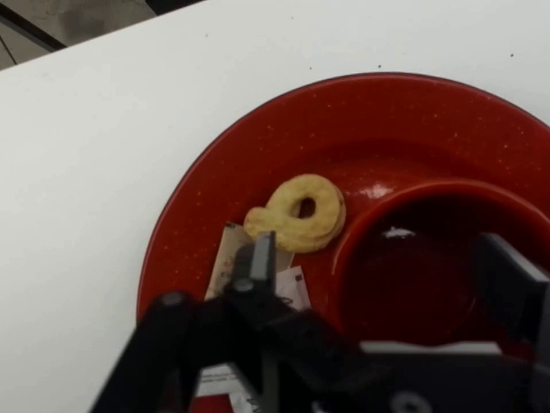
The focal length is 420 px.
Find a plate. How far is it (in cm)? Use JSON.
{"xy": [384, 131], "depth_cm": 23.2}
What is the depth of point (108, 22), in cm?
115.4
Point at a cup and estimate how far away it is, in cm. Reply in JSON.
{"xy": [401, 297], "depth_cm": 24.3}
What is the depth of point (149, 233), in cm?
25.7
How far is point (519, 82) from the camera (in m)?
0.234
